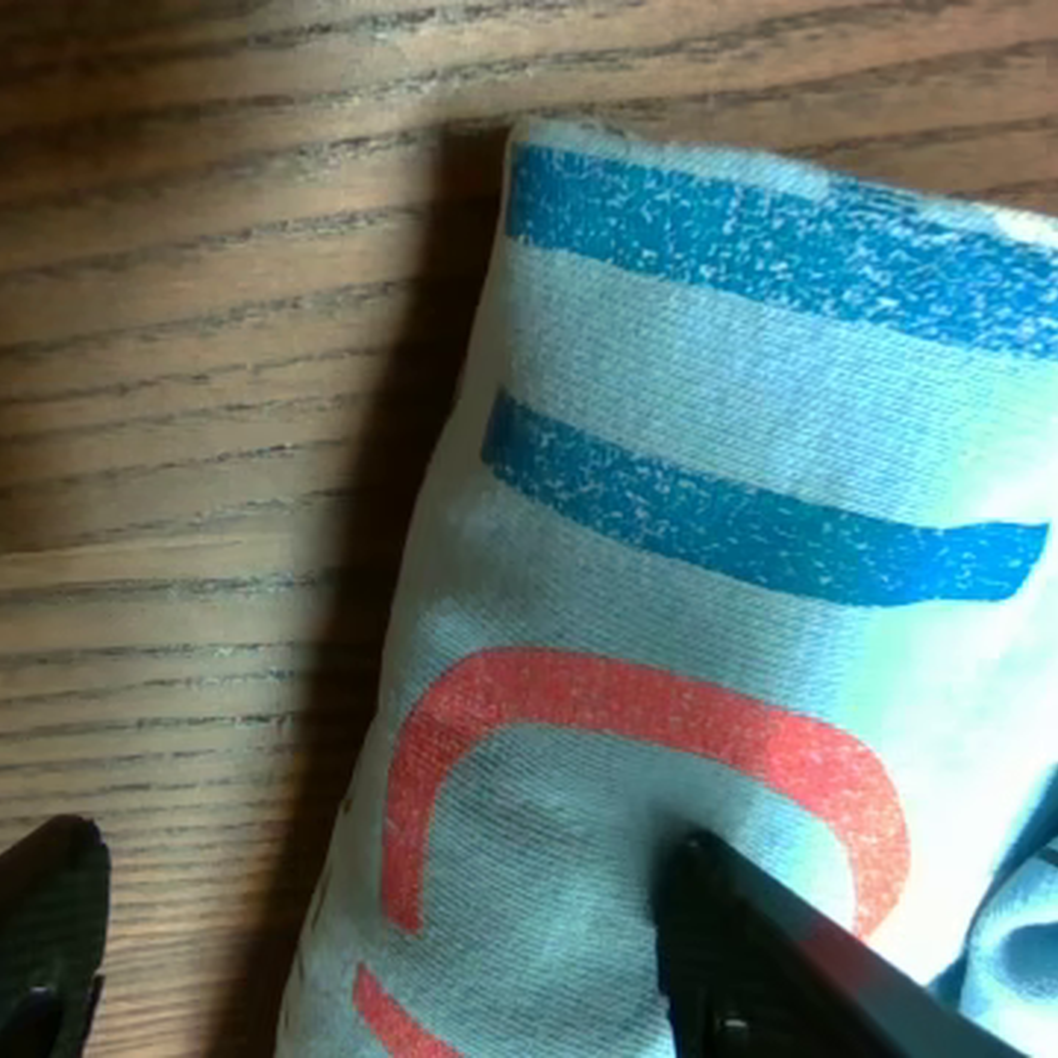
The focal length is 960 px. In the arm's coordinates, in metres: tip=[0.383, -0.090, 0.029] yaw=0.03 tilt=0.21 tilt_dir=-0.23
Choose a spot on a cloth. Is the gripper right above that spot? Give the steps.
Cloth: at (862, 601)
Where the gripper would land: (363, 792)
Offset right in the image ≈ 0.038 m
Offset up in the image ≈ 0.033 m
Image right, in the arm's axes = (cos(yaw), sin(yaw)) = (cos(0.03), sin(0.03)) = (1.000, 0.030)
Image up, in the arm's axes = (-sin(yaw), cos(yaw)) = (-0.030, 1.000)
Move = offset right × image right + offset up × image up = 0.038 × (1.000, 0.030) + 0.033 × (-0.030, 1.000) = (0.037, 0.034) m
New position = tip + move = (0.383, -0.090) + (0.037, 0.034) = (0.420, -0.056) m
Length of the move = √(0.037² + 0.034²) = 0.050 m
Lined up (within 0.02 m)? 0.050 ≥ 0.02, so no
